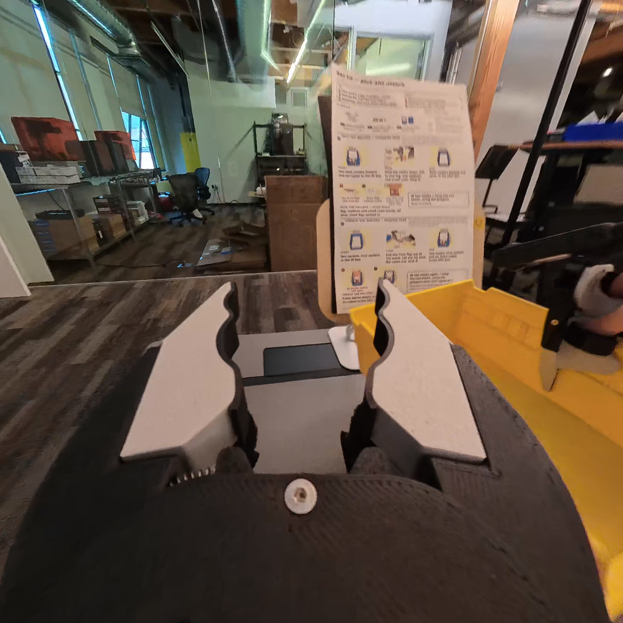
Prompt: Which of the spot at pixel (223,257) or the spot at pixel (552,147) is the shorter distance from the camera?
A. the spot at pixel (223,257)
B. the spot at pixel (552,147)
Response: B

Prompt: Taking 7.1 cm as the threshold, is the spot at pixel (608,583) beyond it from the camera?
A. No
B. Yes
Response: B

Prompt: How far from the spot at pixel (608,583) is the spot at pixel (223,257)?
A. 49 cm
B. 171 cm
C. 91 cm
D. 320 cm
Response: D

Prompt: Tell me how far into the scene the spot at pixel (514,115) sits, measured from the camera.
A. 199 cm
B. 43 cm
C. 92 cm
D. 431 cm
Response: D

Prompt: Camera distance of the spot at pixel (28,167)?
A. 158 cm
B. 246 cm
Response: B

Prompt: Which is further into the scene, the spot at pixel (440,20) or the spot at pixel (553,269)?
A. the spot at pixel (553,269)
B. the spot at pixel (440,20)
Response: B

